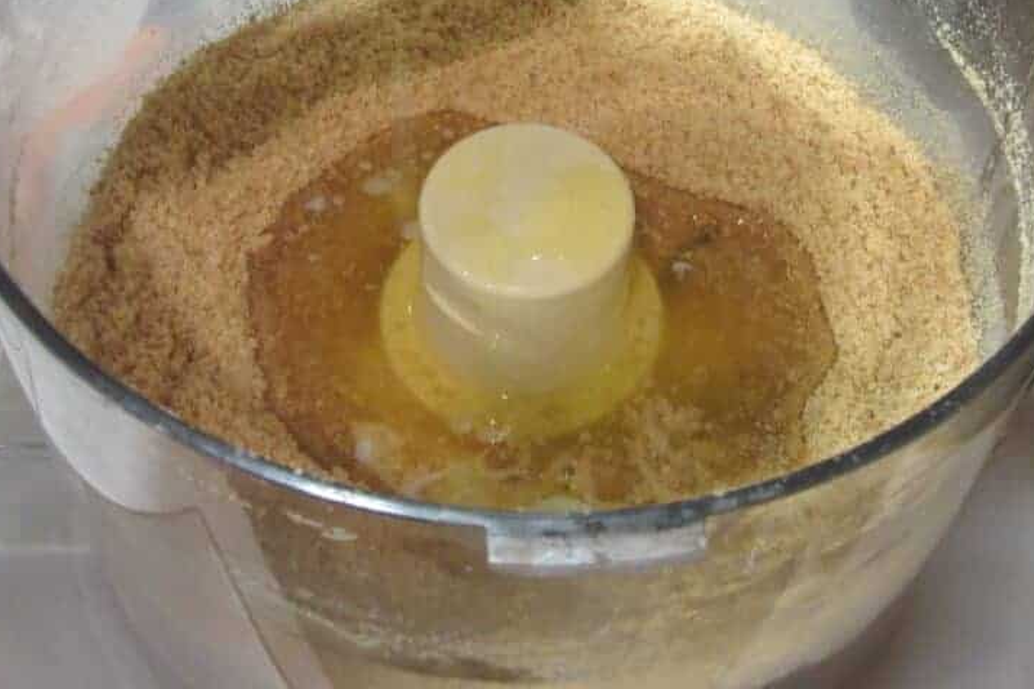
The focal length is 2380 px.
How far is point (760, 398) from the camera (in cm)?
40.9
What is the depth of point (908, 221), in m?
0.434
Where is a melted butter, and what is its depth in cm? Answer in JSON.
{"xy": [499, 464], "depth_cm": 39.7}
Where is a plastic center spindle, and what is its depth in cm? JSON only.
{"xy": [524, 258], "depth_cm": 39.0}
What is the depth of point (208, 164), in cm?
43.3
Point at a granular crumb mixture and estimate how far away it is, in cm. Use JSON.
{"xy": [514, 65], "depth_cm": 45.6}
